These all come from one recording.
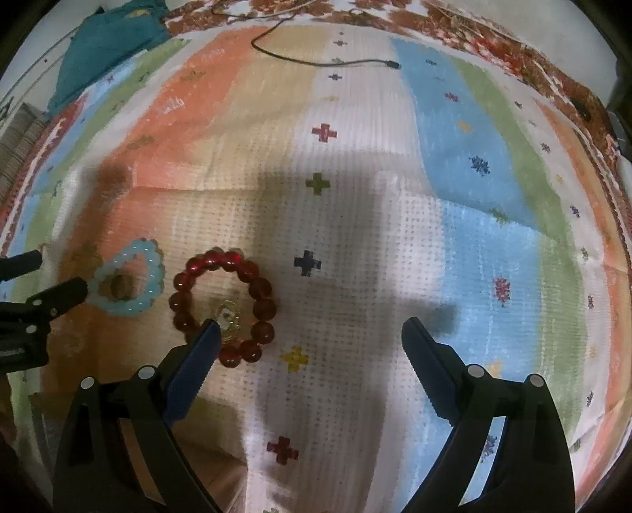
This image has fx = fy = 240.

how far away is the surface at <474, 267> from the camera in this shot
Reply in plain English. From the viewpoint of this photo, the surface at <474, 267> is 13.8 centimetres away.
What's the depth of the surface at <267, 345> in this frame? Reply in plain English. The distance from the camera to the surface at <267, 345> is 12.9 centimetres.
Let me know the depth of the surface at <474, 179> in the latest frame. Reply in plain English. The z-distance from the camera to the surface at <474, 179> in the latest frame is 16.6 centimetres.
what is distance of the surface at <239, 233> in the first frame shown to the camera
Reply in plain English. From the lens, the surface at <239, 233> in the first frame shown is about 15.2 centimetres away.
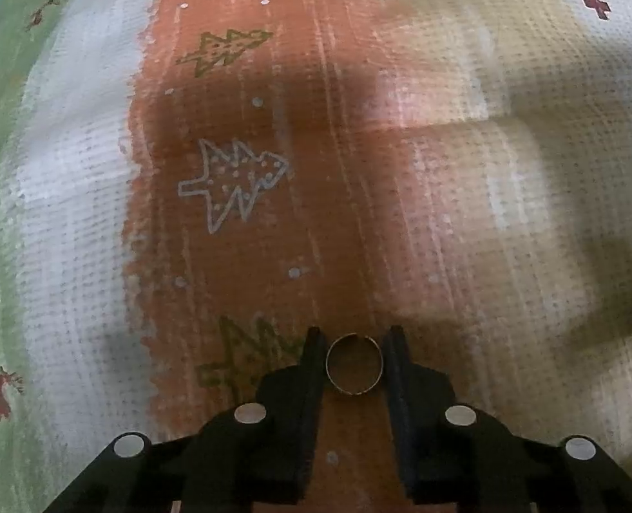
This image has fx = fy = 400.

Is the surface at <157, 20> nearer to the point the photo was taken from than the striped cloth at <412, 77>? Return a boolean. False
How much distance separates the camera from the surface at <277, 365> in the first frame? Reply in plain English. The depth of the surface at <277, 365> in the first frame is 12.5 centimetres.
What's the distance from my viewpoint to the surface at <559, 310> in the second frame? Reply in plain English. The z-distance from the camera to the surface at <559, 310> in the second frame is 11.6 centimetres.
